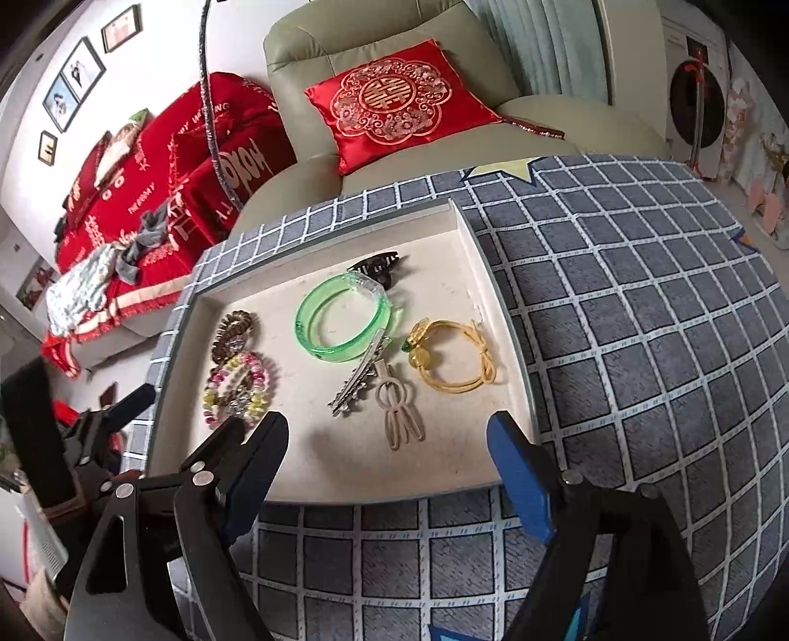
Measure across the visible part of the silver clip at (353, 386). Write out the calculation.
Real span ≈ 6.0 cm
Endpoints: (334, 416), (384, 339)
Span in the image = √((384 − 334)² + (416 − 339)²) = 92 px
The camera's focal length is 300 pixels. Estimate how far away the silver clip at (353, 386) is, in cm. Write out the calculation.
Distance = focal length × real span / span in the image = 300 × 6.0 / 92 = 19.6 cm
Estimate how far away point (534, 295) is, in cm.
19.4
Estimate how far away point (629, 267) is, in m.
0.175
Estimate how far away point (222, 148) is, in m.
0.799
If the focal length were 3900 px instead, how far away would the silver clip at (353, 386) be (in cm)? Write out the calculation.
Distance = focal length × real span / span in the image = 3900 × 6.0 / 92 = 254.3 cm
